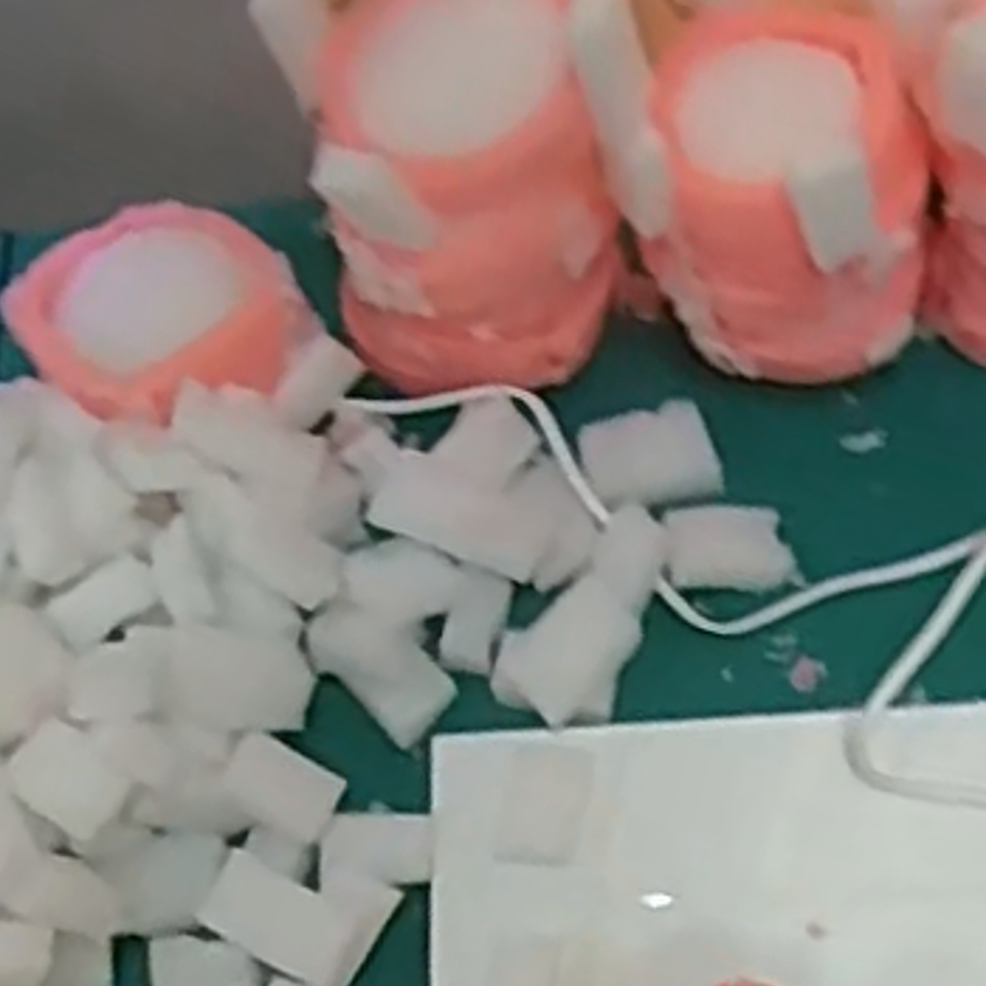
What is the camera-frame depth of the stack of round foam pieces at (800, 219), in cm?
66.1
